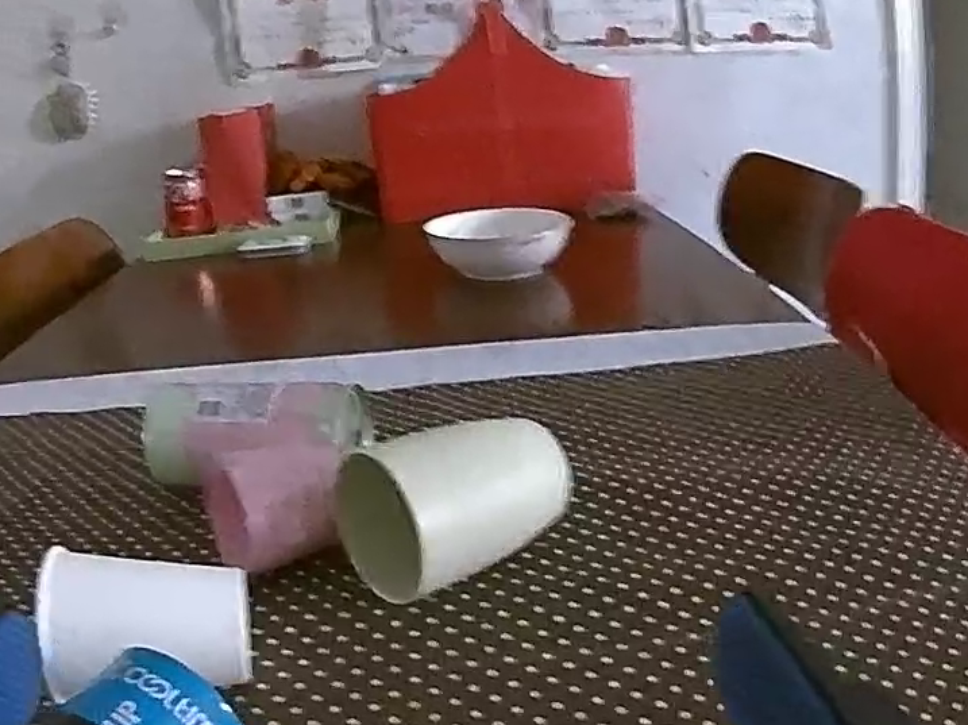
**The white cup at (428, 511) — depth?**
Approx. 370mm.

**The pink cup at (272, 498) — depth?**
Approx. 419mm.

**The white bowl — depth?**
Approx. 897mm.

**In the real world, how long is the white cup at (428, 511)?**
Approx. 121mm.

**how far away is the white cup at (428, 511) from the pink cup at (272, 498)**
Approx. 91mm.

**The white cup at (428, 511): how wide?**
Approx. 72mm.

